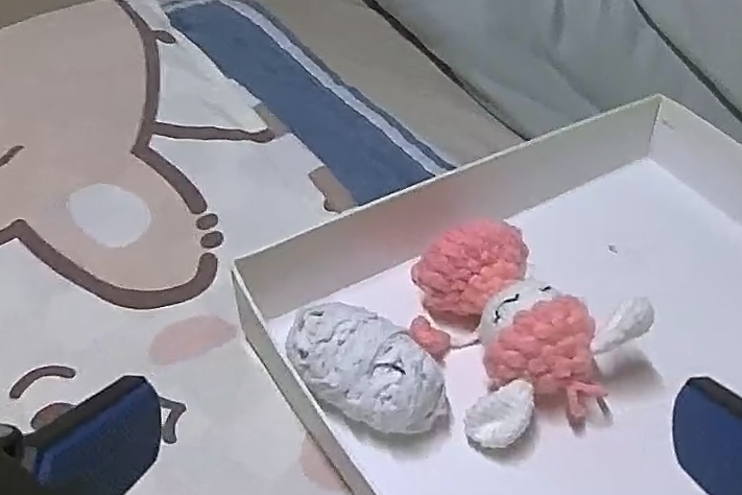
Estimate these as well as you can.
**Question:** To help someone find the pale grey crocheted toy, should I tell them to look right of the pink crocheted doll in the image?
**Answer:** no

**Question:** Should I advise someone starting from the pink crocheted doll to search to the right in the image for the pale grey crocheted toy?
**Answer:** no

